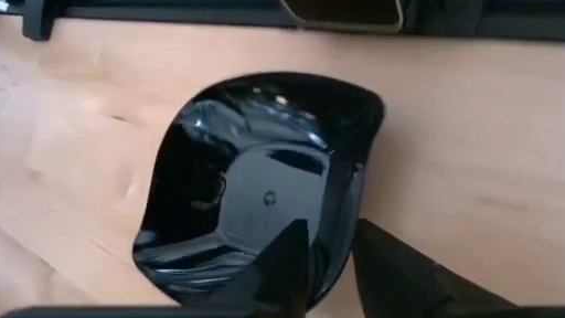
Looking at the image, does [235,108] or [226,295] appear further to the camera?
[235,108]

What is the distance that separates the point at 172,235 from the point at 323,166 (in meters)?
0.07

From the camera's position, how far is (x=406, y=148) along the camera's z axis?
0.392ft

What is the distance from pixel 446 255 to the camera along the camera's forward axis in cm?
10.6

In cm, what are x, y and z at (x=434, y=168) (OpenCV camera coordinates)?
(4.9, 0.3, 11.4)

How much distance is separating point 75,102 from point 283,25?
151 millimetres

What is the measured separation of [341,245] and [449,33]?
79 millimetres

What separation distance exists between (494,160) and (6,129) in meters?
0.32

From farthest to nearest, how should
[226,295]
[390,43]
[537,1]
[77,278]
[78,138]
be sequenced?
[78,138] > [77,278] > [390,43] > [537,1] > [226,295]

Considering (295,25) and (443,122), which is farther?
(295,25)

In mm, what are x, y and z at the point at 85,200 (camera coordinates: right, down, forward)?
(-111, 24, 205)

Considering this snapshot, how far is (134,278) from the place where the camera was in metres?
0.17

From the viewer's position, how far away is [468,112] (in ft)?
0.37

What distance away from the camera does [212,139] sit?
143 mm

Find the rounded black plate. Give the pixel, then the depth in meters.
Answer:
(253, 183), 0.136 meters

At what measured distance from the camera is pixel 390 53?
12.9 cm

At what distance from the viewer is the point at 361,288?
0.09 m

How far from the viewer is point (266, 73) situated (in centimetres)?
13.0
